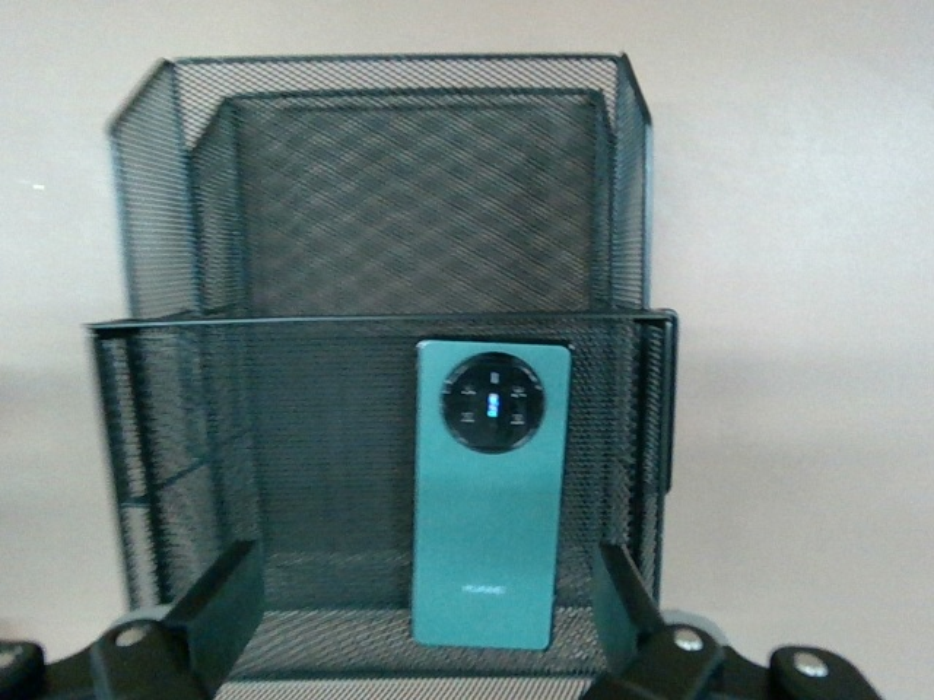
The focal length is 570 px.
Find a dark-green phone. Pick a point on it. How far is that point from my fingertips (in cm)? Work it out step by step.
Where the fingertips would meet: pixel (433, 557), depth: about 16.4 cm
Dark-green phone: pixel (492, 489), depth: about 26.5 cm
Ahead = object depth - fingertip depth = 26.5 - 16.4 = 10.1 cm
Right of the fingertips: about 2.1 cm
Down from the fingertips: about 0.4 cm
Straight-line distance = sqrt(ahead^2 + right^2 + down^2) = sqrt(10.1^2 + 2.1^2 + 0.4^2) = 10.3 cm
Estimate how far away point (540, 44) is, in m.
0.365
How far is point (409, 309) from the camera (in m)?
0.389
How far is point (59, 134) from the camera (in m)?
0.373
